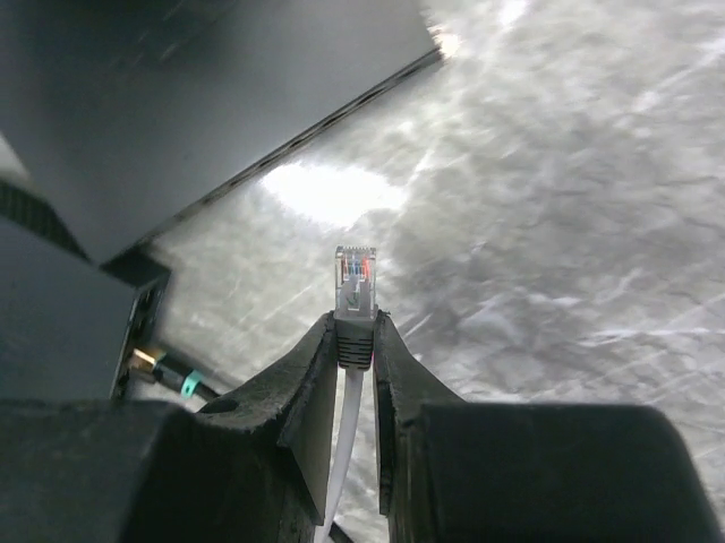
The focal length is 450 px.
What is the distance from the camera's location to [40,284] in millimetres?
193

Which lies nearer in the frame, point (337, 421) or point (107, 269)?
point (107, 269)

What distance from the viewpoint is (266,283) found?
19.8cm

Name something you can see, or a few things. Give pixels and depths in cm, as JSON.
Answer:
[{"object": "plug", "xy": [355, 277], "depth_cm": 14.1}]

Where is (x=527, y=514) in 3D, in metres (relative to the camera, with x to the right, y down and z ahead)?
(0.010, 0.016, 0.029)

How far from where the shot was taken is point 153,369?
20.8 centimetres

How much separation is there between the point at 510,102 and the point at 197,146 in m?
0.11

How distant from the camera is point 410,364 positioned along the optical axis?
0.10m

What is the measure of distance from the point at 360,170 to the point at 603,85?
3.48 inches

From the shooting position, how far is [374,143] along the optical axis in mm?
168

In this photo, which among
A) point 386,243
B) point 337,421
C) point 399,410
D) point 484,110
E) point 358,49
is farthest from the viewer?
point 337,421

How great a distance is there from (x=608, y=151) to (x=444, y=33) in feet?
0.23

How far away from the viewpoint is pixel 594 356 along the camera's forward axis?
180mm

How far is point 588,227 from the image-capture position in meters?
0.16

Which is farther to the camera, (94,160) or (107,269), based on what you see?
(107,269)

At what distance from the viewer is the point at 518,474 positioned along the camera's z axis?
0.100ft

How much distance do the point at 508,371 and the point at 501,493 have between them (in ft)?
0.56

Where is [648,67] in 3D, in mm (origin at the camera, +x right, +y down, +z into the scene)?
(90, -66, 143)
